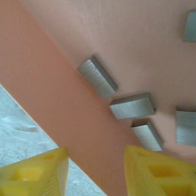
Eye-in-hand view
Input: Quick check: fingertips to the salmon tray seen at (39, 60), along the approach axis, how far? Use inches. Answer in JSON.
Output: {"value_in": 1.4}
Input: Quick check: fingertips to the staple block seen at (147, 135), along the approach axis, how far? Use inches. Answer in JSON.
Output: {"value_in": 1.0}
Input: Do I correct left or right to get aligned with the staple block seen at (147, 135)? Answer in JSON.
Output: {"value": "right"}
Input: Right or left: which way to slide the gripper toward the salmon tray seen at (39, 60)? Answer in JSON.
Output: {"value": "left"}
